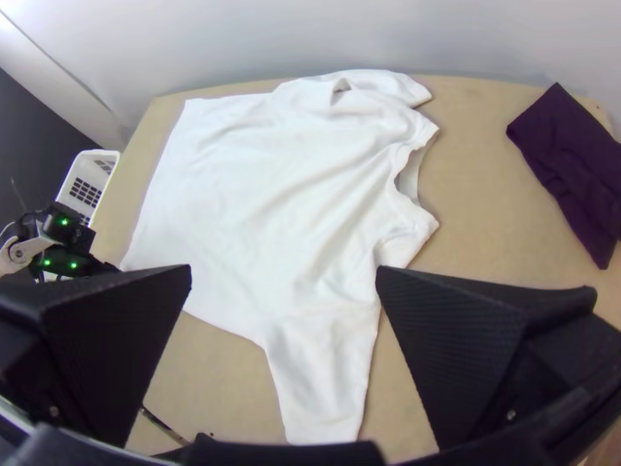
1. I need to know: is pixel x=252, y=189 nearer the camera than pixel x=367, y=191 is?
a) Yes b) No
b)
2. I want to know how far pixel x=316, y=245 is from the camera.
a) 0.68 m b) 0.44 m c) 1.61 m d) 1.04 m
b)
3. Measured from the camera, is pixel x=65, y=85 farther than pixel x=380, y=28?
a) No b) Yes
b)
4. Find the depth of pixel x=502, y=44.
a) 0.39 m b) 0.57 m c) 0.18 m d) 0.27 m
a)
